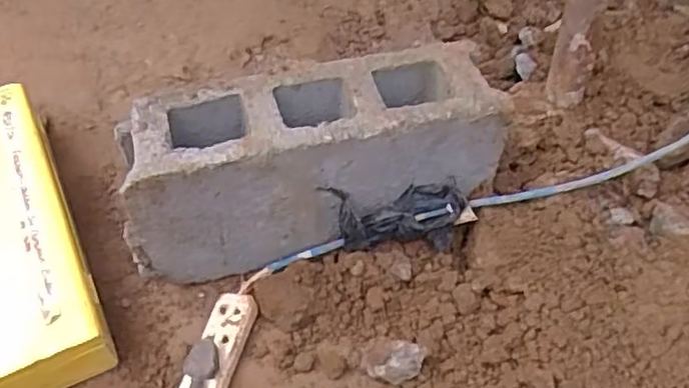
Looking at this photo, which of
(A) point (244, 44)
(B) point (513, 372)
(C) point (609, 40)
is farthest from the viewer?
(A) point (244, 44)

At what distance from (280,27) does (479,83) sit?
17.39 inches

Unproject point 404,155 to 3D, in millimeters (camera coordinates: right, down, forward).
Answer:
(61, -40, 684)

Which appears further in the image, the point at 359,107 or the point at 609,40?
the point at 609,40

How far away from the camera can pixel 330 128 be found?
2.111ft

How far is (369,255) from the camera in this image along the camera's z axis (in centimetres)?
73.4

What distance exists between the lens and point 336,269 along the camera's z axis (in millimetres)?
725

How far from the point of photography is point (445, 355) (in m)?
0.67

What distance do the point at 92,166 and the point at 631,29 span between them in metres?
0.75

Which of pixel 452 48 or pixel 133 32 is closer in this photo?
pixel 452 48

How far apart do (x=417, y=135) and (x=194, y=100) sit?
0.750 feet

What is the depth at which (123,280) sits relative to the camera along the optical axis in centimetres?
77.2

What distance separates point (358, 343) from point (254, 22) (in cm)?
57.0

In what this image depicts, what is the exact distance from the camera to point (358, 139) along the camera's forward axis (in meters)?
0.65

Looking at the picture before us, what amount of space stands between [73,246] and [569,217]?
51.2 cm

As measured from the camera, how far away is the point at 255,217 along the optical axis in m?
0.70

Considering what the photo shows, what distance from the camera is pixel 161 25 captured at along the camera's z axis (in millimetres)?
1032

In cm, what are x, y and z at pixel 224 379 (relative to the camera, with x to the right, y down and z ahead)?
(-11.7, 18.2, 65.2)

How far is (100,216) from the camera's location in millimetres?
826

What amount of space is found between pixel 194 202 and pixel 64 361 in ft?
0.65

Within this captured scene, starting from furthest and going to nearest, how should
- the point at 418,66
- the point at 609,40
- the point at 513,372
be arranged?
1. the point at 609,40
2. the point at 418,66
3. the point at 513,372

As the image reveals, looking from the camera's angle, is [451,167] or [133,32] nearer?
[451,167]

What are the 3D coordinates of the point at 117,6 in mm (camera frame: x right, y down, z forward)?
(-365, -302, 1070)
